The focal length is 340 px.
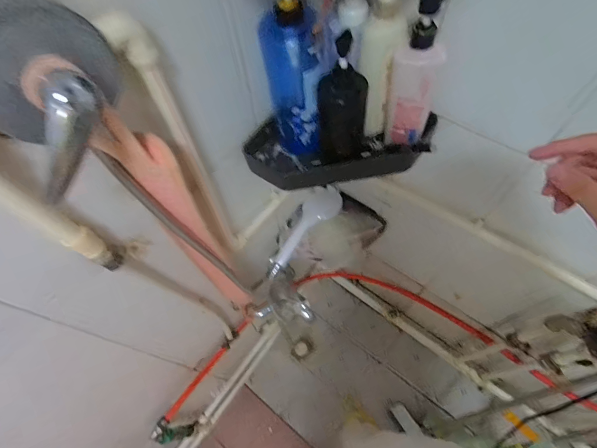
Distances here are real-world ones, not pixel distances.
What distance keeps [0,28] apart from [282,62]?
30.4 cm

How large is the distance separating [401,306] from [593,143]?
1057 mm

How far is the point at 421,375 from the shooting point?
1295mm

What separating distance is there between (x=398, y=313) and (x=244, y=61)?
1066 mm

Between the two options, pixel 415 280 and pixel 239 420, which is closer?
pixel 415 280

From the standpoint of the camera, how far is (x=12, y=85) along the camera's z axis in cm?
24.0

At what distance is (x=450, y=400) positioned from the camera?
123.4 cm

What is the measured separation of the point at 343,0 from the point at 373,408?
1.314 m

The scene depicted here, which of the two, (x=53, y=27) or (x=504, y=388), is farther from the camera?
(x=504, y=388)

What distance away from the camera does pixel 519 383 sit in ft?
3.486

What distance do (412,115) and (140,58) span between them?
37.3 centimetres

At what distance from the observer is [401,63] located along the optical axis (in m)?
0.433

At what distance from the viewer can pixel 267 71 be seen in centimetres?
46.8

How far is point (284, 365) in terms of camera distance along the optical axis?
130.0 cm

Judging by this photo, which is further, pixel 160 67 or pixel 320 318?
pixel 320 318

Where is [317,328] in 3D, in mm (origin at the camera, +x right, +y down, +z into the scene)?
(79, 428, 1382)

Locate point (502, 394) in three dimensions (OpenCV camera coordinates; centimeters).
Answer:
(66.1, 55.0, 108.7)

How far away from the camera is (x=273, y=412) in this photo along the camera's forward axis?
4.106ft

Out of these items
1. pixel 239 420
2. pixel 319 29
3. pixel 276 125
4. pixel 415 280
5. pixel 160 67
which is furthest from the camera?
pixel 239 420

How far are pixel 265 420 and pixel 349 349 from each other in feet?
1.343

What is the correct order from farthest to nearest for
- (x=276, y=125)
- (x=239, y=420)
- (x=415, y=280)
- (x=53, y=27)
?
1. (x=239, y=420)
2. (x=415, y=280)
3. (x=276, y=125)
4. (x=53, y=27)

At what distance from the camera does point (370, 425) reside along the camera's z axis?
3.992 ft

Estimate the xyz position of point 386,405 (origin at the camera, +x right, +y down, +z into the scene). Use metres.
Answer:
(0.333, 0.685, 1.272)
